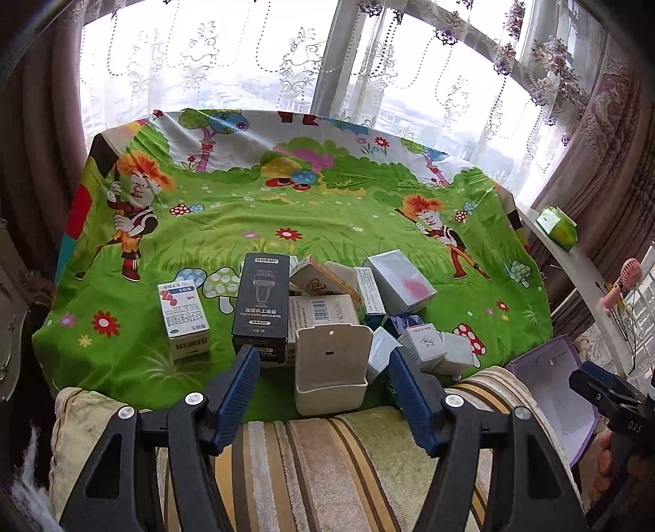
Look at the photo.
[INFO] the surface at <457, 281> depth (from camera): 15.8 inches
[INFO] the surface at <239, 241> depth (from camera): 13.9 inches
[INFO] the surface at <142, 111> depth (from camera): 15.8 inches
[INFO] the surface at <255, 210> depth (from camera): 16.4 inches
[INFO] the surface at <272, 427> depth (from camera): 6.7 inches
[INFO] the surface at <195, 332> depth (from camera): 7.8 inches
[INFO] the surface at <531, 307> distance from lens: 15.9 inches
